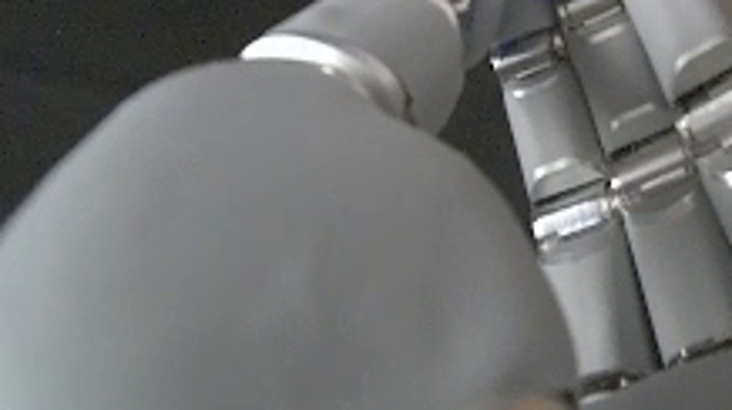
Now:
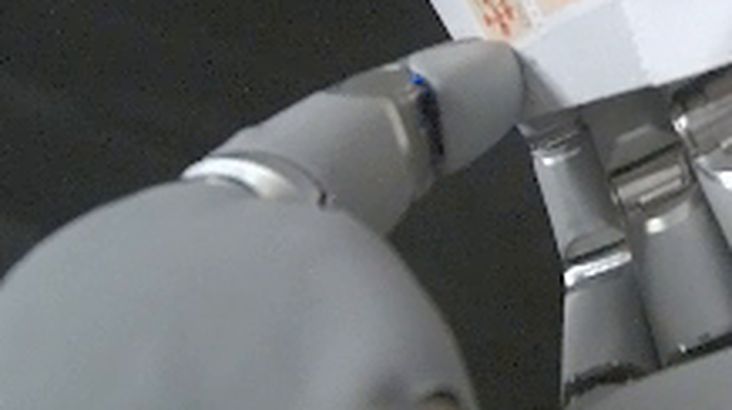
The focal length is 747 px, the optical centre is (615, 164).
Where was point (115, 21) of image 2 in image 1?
out of view
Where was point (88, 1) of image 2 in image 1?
out of view
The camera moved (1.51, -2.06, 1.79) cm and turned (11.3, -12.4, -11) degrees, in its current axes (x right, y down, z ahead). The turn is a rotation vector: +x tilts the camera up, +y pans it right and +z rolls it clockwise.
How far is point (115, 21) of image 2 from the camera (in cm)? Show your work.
In image 1: out of view, so can't triangulate
Estimated depth ≈ 58.6 cm
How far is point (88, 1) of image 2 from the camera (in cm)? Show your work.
In image 1: out of view, so can't triangulate
Estimated depth ≈ 58.7 cm
